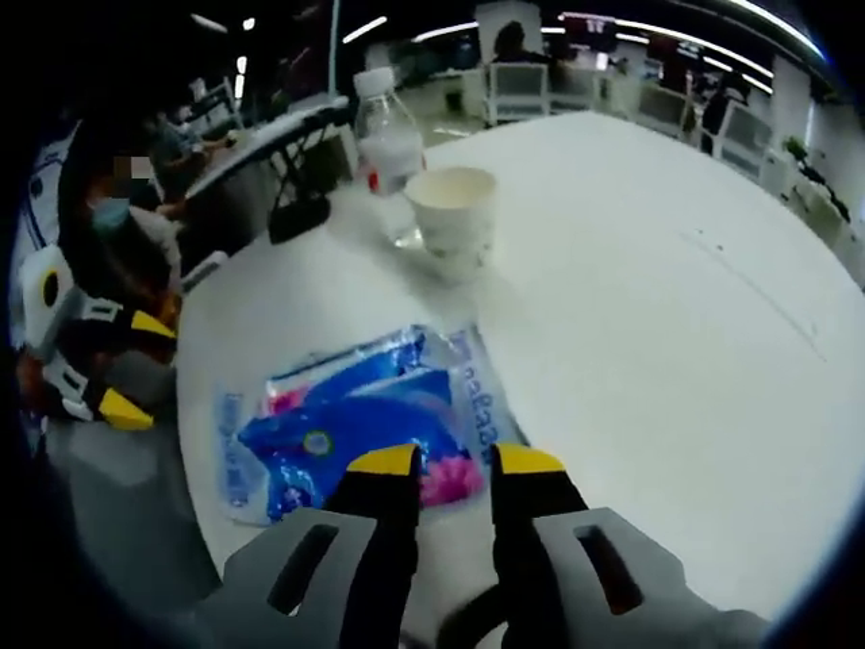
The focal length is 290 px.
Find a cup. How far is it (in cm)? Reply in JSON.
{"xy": [464, 230], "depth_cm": 18.7}
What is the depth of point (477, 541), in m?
0.12
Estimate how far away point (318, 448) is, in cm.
13.6
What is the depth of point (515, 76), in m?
1.54
